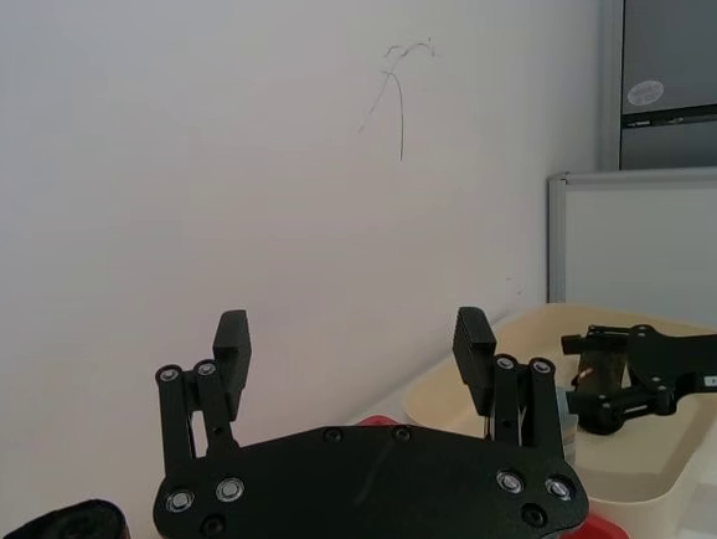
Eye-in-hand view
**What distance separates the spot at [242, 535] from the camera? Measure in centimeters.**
9.8 cm.

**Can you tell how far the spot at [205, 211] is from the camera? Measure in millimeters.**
415 mm.

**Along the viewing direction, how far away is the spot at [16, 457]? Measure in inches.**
12.7 in.

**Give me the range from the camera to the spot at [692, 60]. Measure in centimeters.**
104.8 cm.

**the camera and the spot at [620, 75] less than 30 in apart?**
No.

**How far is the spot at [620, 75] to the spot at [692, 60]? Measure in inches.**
5.3 in.

